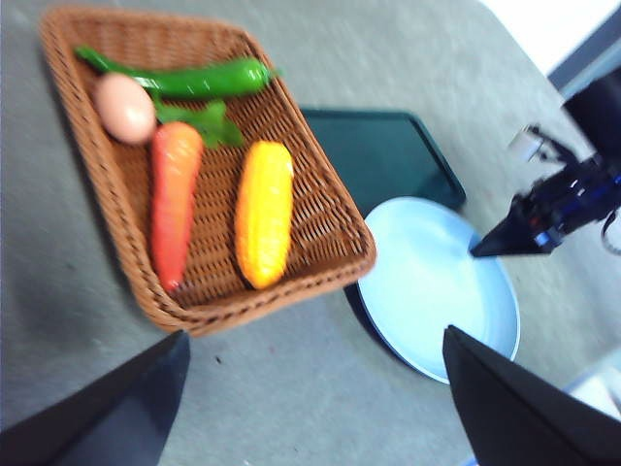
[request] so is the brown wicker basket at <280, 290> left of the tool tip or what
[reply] Yes.
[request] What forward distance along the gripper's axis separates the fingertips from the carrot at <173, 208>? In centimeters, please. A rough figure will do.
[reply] 21 centimeters.
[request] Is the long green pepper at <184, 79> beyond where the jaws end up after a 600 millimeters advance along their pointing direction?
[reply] No.
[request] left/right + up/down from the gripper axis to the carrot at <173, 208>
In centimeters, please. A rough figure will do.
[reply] Left by 11 centimeters, down by 3 centimeters.
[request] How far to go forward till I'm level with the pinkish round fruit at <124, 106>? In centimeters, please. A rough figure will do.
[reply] 25 centimeters.
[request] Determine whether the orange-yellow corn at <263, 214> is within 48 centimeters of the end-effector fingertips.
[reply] Yes.
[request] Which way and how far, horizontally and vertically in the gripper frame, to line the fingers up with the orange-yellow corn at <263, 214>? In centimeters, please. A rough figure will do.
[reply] Left by 4 centimeters, down by 4 centimeters.
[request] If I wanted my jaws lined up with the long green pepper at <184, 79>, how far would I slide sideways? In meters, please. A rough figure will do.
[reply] Left by 0.12 meters.
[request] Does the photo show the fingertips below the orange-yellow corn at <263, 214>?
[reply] Yes.
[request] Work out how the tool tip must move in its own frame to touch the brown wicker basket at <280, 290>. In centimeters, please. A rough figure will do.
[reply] Left by 3 centimeters, down by 8 centimeters, forward by 17 centimeters.
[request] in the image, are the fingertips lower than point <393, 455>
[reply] No.
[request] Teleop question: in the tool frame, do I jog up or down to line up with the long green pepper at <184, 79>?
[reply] Up.
